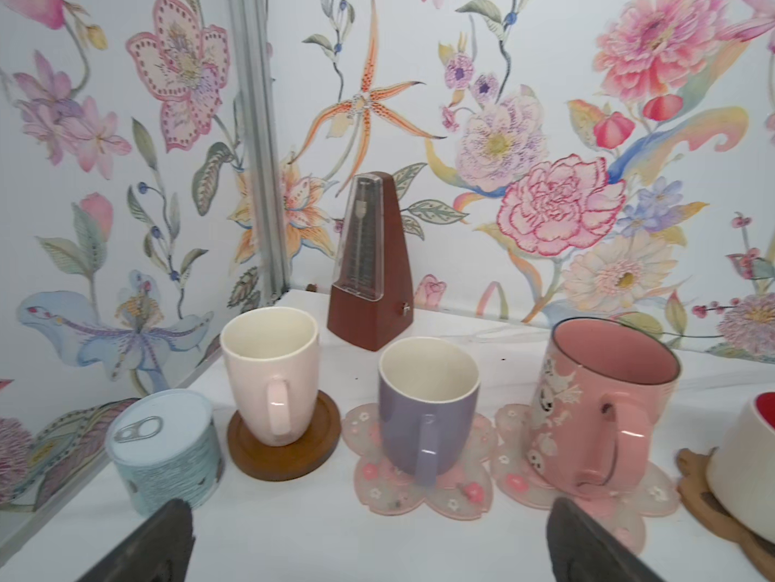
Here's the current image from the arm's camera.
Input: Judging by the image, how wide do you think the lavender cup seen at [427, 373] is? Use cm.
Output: About 7.8 cm across.
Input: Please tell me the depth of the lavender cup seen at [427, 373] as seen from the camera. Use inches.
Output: Somewhere near 14.2 in.
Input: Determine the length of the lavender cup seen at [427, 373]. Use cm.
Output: close to 12.9 cm
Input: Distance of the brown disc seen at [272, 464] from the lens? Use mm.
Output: Depth: 322 mm.
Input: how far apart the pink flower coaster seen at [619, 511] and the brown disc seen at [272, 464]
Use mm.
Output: Estimated: 294 mm.
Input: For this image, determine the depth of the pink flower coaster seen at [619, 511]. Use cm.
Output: I'd estimate 30.1 cm.
